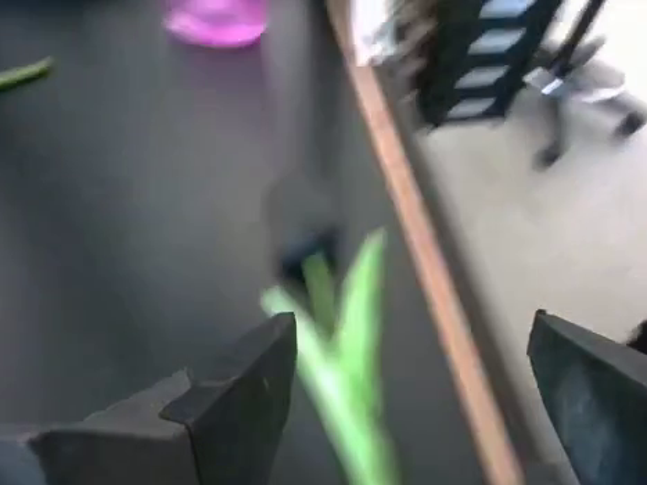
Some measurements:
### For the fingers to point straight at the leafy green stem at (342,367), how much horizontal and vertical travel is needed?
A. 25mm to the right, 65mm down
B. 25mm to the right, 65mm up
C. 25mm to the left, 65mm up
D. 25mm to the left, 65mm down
D.

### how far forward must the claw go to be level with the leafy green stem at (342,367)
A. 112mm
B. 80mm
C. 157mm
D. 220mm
B.

